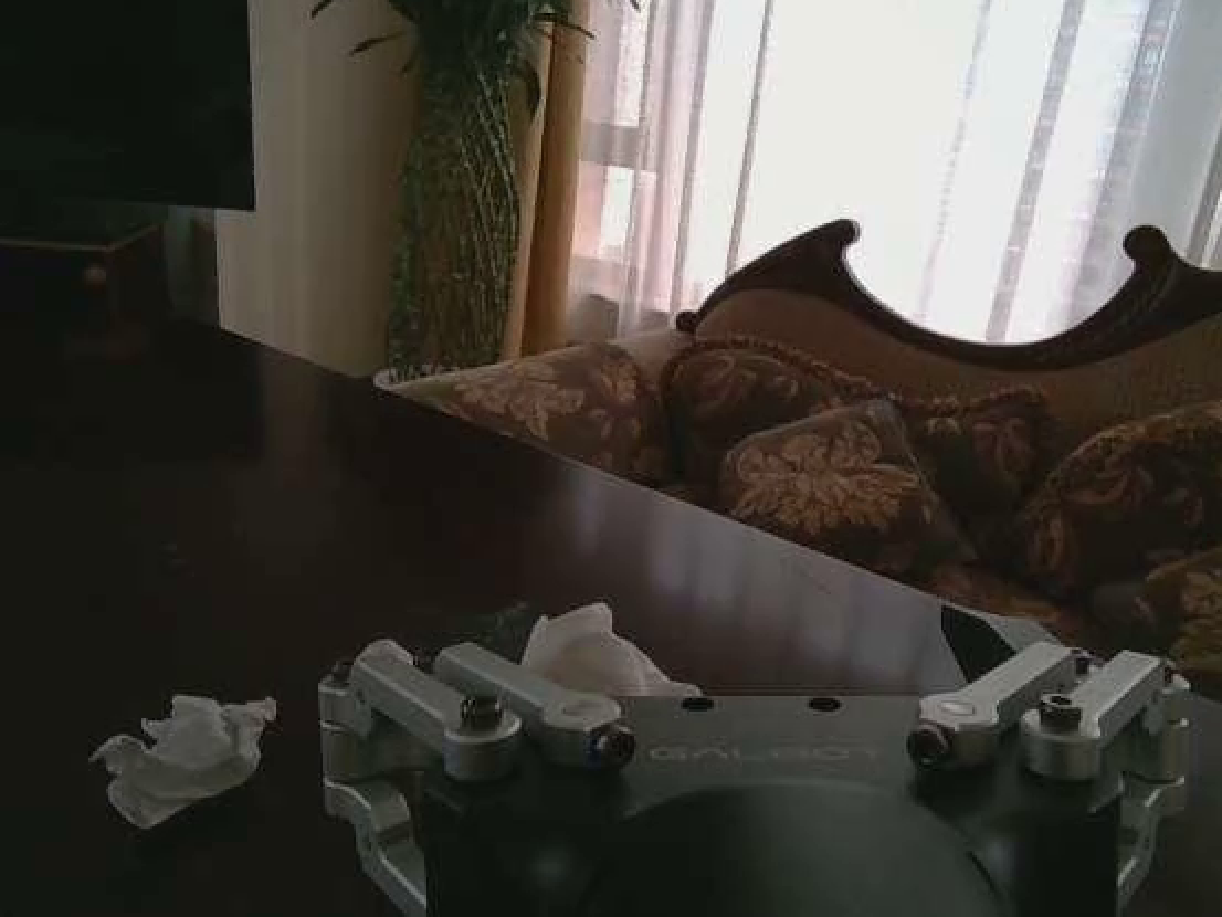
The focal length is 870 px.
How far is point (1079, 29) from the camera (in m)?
1.881
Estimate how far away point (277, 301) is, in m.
2.527
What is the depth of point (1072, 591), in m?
1.225
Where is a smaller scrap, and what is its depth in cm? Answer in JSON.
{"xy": [188, 752], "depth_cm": 25.7}
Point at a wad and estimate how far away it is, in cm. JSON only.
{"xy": [586, 650], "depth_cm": 28.6}
